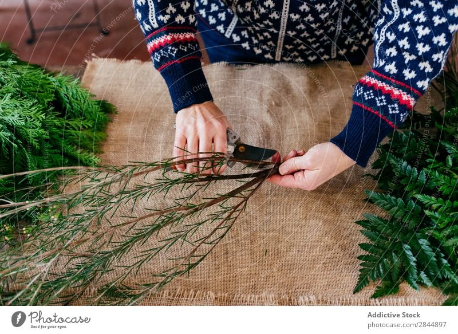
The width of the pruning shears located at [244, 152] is 48 millimeters.
